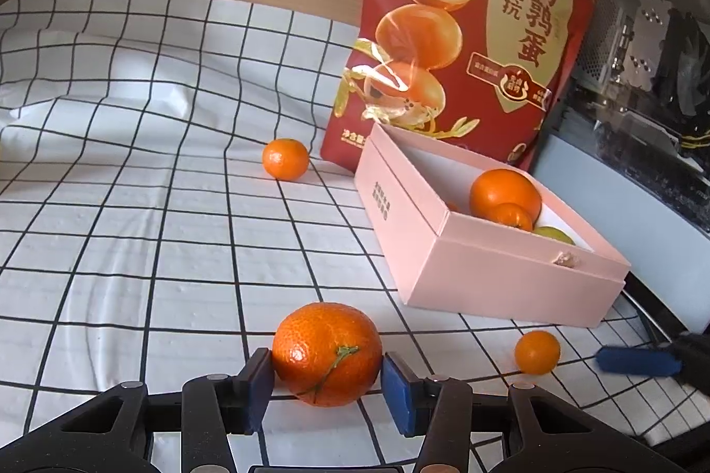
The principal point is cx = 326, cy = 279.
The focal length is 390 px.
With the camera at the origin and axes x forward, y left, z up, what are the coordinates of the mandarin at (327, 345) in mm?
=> [134, -1, -27]
